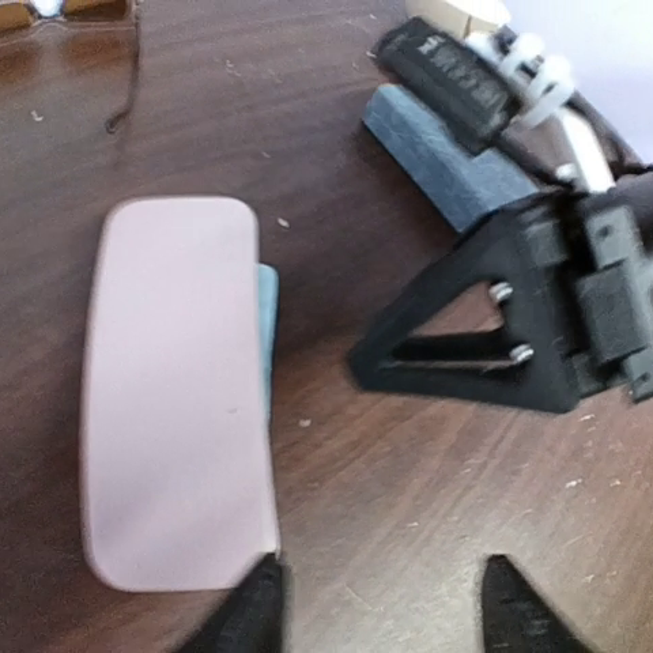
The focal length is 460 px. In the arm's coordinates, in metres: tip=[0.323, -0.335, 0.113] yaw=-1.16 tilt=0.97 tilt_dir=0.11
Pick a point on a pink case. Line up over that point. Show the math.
Pink case: pixel (178, 476)
Spot straight below the gripper: (288, 567)
Error right in the picture ≈ -0.049 m
Error up in the picture ≈ 0.029 m
Picture right, in the arm's axes = (cos(yaw), sin(yaw)) = (cos(-1.16), sin(-1.16)) = (0.399, -0.917)
Picture up, in the arm's axes = (-sin(yaw), cos(yaw)) = (0.917, 0.399)
Move = error right × picture right + error up × picture up = -0.049 × (0.399, -0.917) + 0.029 × (0.917, 0.399) = (0.007, 0.057) m
Goal = tip + move = (0.323, -0.335) + (0.007, 0.057) = (0.330, -0.278) m
Distance to move = √(0.007² + 0.057²) = 0.057 m
Already lined up (within 0.02 m)? 0.057 ≥ 0.02, so no
